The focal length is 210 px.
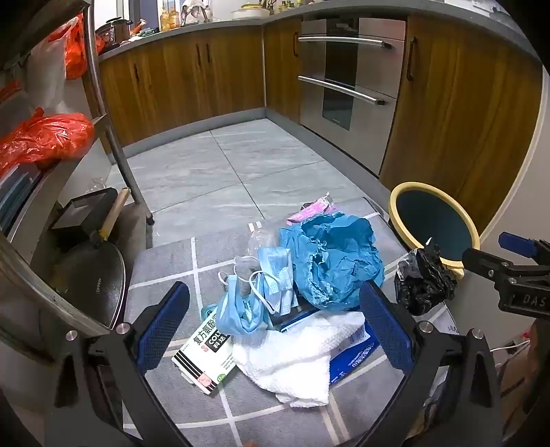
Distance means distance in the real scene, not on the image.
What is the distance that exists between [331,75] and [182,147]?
0.98 meters

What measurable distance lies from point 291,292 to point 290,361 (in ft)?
0.31

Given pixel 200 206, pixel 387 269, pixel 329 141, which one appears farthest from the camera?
pixel 329 141

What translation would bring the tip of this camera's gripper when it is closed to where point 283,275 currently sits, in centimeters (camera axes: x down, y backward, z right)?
(3.0, -13.8, 1.4)

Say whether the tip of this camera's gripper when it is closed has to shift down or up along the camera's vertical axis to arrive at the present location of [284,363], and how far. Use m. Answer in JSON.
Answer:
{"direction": "down", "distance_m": 0.112}

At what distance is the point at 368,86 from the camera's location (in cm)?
56.9

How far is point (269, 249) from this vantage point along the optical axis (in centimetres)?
27.8

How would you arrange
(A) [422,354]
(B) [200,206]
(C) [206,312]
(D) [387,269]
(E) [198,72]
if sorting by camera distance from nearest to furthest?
(A) [422,354]
(C) [206,312]
(D) [387,269]
(B) [200,206]
(E) [198,72]

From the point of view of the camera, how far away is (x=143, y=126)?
1.10m

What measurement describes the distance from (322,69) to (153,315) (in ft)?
3.34

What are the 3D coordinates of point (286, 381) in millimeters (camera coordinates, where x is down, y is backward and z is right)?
(166, -181, 15)

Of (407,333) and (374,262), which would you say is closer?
(407,333)

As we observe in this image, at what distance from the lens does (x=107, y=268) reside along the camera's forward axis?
0.34 m

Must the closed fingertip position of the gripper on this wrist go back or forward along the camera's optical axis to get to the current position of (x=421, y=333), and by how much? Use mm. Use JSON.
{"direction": "back", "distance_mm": 73}

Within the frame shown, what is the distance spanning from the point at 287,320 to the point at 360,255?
0.15m

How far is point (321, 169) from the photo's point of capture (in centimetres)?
96.1

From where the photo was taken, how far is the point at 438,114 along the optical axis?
0.38m

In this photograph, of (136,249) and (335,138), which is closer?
(136,249)

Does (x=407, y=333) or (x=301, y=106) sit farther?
(x=301, y=106)

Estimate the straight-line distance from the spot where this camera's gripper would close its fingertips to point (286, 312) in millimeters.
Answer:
147

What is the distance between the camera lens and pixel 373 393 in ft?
0.62

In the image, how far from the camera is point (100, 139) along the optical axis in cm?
97.8

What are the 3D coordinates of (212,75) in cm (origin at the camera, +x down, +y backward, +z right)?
(-97.0, -107.9, -38.6)

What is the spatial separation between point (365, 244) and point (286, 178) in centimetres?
65.0

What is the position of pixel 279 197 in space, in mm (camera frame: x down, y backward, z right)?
(-110, -824, 29)

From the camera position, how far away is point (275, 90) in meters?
1.18

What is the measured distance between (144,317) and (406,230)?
1.340 feet
